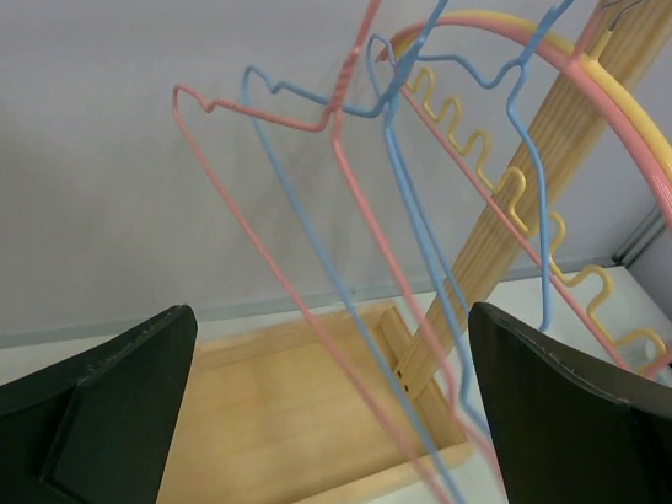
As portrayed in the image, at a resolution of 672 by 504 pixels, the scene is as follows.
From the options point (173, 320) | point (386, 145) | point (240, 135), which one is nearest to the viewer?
point (173, 320)

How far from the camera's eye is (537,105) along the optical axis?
0.606 m

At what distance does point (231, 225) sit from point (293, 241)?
94 millimetres

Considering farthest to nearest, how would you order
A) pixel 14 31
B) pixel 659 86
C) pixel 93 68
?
1. pixel 659 86
2. pixel 93 68
3. pixel 14 31

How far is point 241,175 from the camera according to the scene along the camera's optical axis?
0.559m

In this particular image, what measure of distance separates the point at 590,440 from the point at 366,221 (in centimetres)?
60.1

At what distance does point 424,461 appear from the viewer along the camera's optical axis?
565 millimetres

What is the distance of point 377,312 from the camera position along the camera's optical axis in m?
0.708

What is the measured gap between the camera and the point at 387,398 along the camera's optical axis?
2.153 feet

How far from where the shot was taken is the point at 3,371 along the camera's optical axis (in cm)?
60.6

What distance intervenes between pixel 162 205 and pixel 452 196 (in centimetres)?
39.4

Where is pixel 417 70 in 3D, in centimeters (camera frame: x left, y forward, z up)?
(-8.6, 51.4, 19.4)

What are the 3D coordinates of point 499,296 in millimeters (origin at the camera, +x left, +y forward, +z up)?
(-280, 826, -77)

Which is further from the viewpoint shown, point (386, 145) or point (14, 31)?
point (386, 145)

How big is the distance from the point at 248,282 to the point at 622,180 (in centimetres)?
61.9

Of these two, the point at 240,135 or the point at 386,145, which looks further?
the point at 386,145

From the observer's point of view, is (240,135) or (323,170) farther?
(323,170)

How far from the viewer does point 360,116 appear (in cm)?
54.1

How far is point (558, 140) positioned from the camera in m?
0.338

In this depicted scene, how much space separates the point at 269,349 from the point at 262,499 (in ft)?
0.635

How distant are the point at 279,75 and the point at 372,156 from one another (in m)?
0.164

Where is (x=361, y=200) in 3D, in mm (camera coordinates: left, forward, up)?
(-34, 641, 68)

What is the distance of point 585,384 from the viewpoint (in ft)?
0.276
